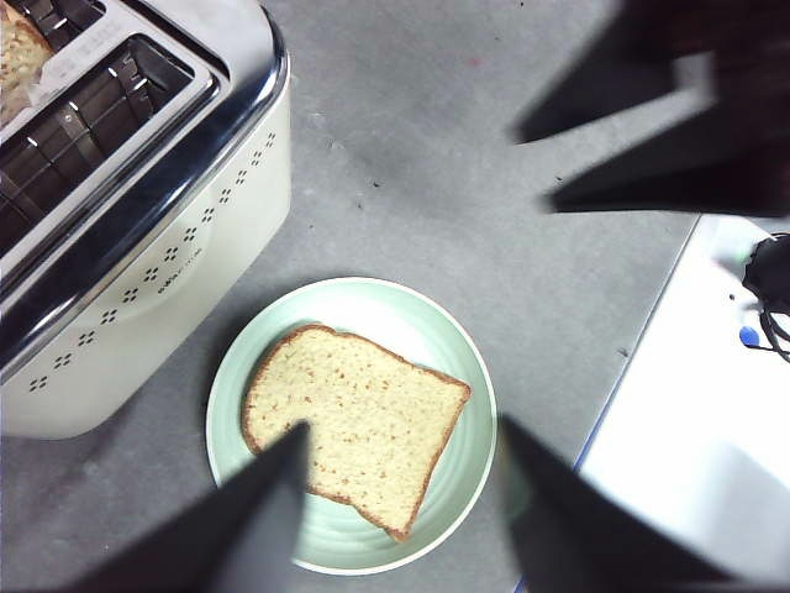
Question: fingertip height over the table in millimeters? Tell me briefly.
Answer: The tips are 298 mm up.

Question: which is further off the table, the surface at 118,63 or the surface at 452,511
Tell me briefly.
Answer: It's the surface at 118,63.

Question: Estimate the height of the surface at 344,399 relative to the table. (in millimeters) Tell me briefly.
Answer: Its height is 29 mm.

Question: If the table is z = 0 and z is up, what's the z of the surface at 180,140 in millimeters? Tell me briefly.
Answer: Its height is 184 mm.

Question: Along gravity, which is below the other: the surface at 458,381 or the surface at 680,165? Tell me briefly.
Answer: The surface at 458,381 is lower.

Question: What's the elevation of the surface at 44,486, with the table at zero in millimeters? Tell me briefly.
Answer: It's 0 mm up.

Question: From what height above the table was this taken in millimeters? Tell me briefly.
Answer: It's 422 mm up.

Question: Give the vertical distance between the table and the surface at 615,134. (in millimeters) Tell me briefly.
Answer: Its height is 0 mm.

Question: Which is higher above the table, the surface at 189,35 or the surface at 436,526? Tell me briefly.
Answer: The surface at 189,35 is higher.

